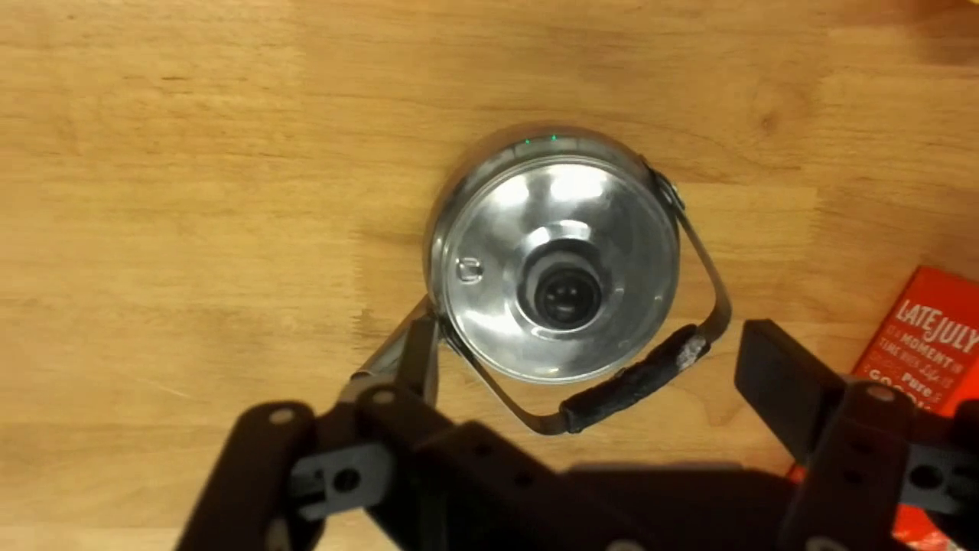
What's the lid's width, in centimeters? about 9 cm
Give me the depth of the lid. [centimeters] about 21 cm
